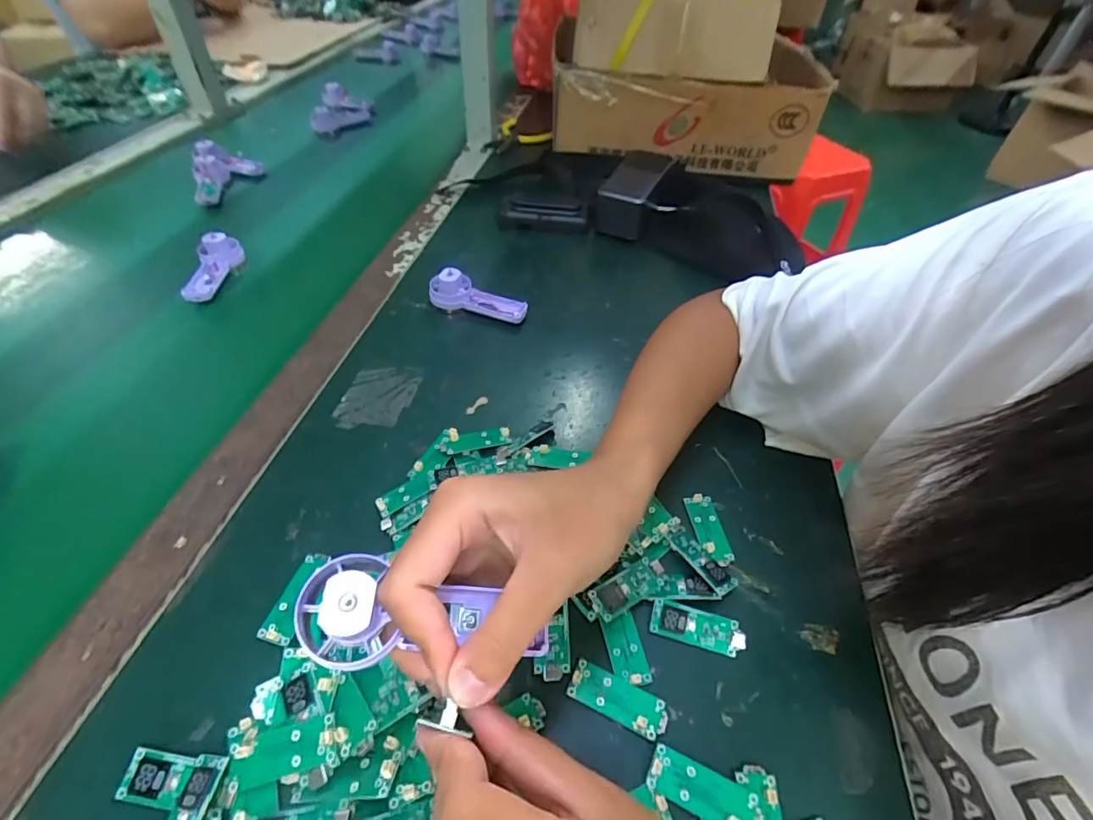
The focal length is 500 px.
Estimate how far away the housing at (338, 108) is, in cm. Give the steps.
Opposite edges: (311, 113), (374, 113)
True size ≈ 10.0 cm
Size in pixels = 374 − 311 = 63 px
Distance from the camera = focal length × true size ÷ size in pixels = 500 × 10.0 ÷ 63 = 79.4 cm
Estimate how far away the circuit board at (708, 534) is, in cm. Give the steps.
Opposite edges: (694, 494), (723, 566)
True size ≈ 5.2 cm
Size in pixels = √((723 − 694)² + (566 − 494)²) = 78 px
Distance from the camera = focal length × true size ÷ size in pixels = 500 × 5.2 ÷ 78 = 33.3 cm
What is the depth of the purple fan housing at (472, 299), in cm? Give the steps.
Opposite edges: (430, 279), (520, 323)
True size ≈ 9.4 cm
Size in pixels = √((520 − 430)² + (323 − 279)²) = 100 px
Distance from the camera = focal length × true size ÷ size in pixels = 500 × 9.4 ÷ 100 = 47.0 cm
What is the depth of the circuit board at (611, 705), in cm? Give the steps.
Opposite edges: (572, 675), (666, 726)
True size ≈ 5.6 cm
Size in pixels = √((666 − 572)² + (726 − 675)²) = 107 px
Distance from the camera = focal length × true size ÷ size in pixels = 500 × 5.6 ÷ 107 = 26.2 cm
